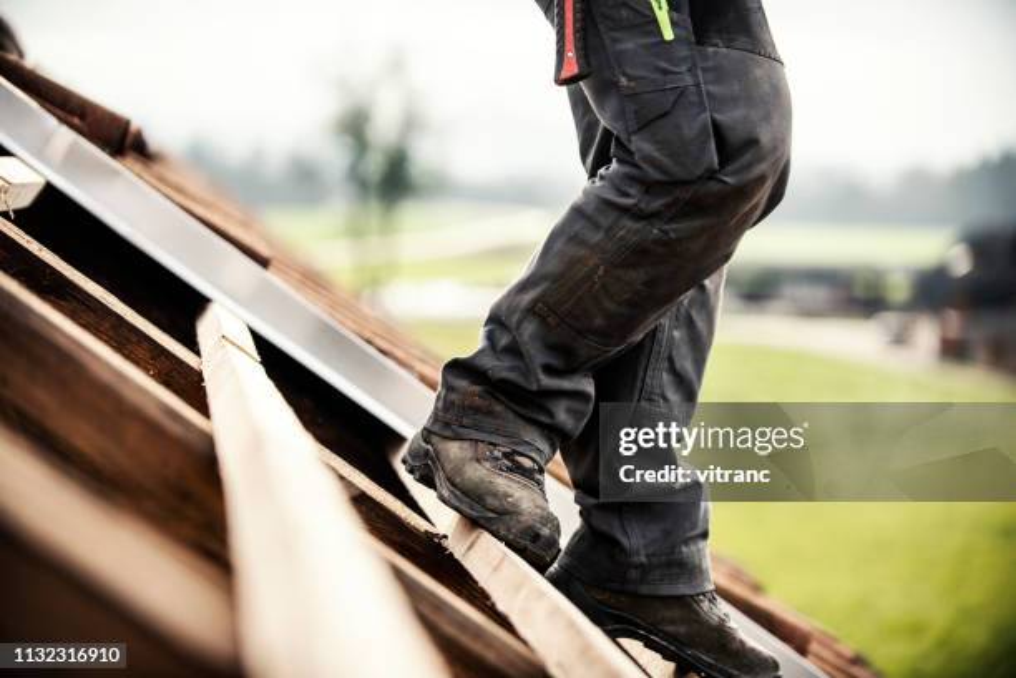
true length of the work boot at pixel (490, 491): 1 foot
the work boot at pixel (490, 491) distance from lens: 8 feet
